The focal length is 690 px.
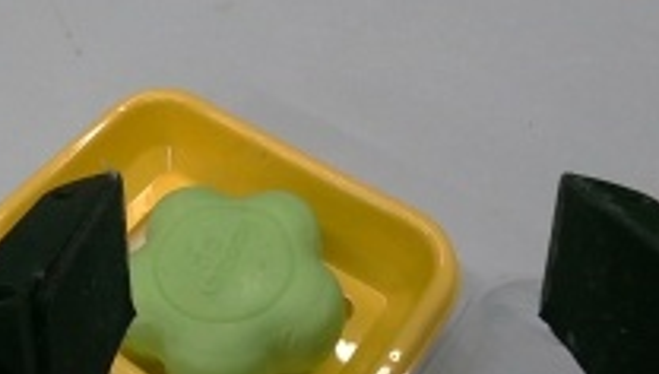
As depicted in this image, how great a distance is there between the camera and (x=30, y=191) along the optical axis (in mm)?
210

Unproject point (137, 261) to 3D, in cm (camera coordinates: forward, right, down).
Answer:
(18.5, -5.3, 2.0)

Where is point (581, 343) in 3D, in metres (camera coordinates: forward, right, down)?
(0.095, 0.033, 0.021)

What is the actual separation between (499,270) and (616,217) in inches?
6.03

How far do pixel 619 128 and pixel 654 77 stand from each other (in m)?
0.036

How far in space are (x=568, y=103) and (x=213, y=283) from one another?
0.177m

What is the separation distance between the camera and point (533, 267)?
23.9cm

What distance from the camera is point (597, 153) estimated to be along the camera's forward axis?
0.271m

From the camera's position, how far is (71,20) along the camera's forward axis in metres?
0.317

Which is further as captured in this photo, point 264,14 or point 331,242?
point 264,14

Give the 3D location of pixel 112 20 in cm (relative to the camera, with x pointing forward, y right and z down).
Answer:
(31.7, -10.2, -7.8)

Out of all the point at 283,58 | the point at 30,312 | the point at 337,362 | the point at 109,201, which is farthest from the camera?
the point at 283,58

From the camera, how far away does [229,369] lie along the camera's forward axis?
171mm

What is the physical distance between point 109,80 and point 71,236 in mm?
230

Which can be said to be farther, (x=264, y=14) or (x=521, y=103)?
(x=264, y=14)

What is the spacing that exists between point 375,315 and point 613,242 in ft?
0.441

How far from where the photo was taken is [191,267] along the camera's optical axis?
182mm

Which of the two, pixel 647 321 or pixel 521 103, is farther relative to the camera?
pixel 521 103

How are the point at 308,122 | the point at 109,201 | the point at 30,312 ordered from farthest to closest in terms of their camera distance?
the point at 308,122 → the point at 109,201 → the point at 30,312

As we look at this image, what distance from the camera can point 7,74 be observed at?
0.294m

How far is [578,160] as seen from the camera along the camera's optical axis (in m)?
0.269

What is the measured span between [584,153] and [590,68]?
5.0 centimetres

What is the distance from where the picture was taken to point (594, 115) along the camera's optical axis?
0.284m
